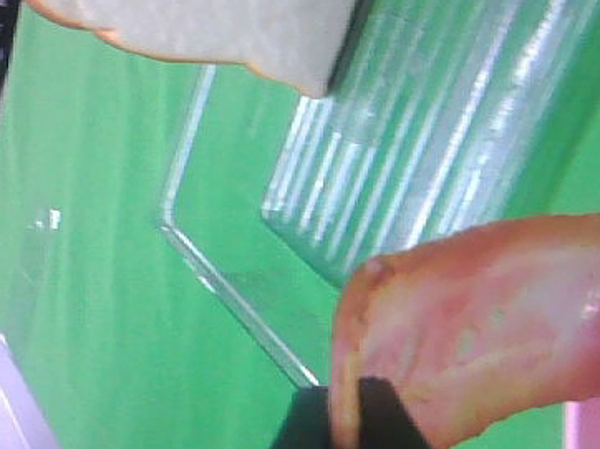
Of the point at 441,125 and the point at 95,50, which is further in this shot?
the point at 95,50

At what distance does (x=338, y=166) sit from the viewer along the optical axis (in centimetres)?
32.8

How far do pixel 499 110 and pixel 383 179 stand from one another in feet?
0.185

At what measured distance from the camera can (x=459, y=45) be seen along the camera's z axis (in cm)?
28.3

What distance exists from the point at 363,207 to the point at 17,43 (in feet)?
1.245

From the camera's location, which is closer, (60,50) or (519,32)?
(519,32)

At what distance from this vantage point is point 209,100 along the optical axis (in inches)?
13.21

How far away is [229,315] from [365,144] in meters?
0.116

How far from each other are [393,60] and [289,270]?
3.85 inches

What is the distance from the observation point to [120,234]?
47.2 cm

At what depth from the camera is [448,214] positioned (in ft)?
0.928

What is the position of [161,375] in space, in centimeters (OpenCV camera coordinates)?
(-7.2, 7.8, 43.2)

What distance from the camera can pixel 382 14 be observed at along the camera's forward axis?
31.2 centimetres

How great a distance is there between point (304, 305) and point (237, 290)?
26 millimetres

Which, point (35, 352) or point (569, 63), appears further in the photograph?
point (35, 352)

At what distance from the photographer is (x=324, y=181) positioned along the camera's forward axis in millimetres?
335

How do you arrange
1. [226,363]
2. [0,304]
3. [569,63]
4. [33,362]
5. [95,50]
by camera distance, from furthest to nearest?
[0,304], [33,362], [95,50], [226,363], [569,63]

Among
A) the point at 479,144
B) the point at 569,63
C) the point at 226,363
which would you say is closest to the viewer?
the point at 569,63

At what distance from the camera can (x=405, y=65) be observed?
0.302 m

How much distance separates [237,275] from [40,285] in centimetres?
28.2

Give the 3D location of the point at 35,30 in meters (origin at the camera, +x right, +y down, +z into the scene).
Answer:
(-0.179, -0.132, 0.573)

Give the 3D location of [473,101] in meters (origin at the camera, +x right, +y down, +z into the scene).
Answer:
(0.058, -0.041, 0.277)

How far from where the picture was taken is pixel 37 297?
0.560 metres
